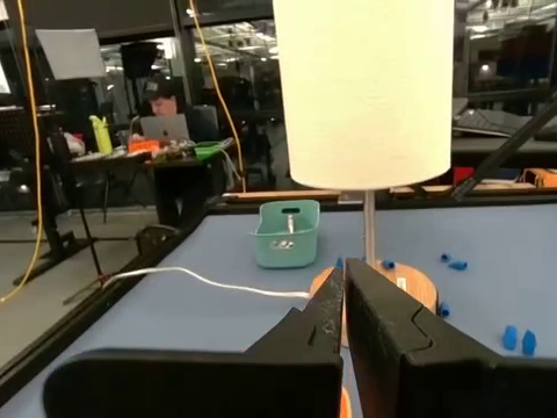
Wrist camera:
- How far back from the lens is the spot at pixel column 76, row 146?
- 2.396 m.
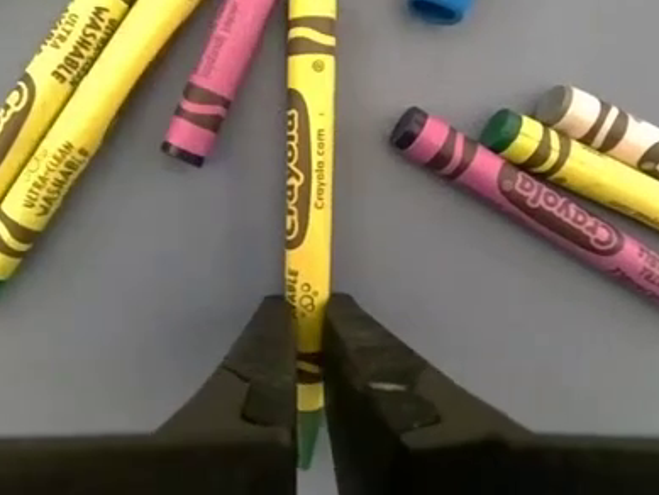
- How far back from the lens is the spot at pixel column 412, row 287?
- 0.114 m.
